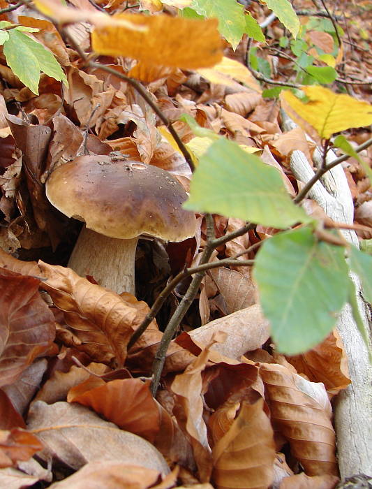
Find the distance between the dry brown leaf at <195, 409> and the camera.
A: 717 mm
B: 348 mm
B
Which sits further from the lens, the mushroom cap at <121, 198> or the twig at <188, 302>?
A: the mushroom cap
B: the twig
A
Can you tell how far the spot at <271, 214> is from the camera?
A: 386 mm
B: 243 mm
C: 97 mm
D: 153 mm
B
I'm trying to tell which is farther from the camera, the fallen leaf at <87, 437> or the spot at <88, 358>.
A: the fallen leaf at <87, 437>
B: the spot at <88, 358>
B
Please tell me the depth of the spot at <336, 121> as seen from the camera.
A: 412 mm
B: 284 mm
B
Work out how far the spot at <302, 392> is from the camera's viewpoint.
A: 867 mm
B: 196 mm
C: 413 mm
C
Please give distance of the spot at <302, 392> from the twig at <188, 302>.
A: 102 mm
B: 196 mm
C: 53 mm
A
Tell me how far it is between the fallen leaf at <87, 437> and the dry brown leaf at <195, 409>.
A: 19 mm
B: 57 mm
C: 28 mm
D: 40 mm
B
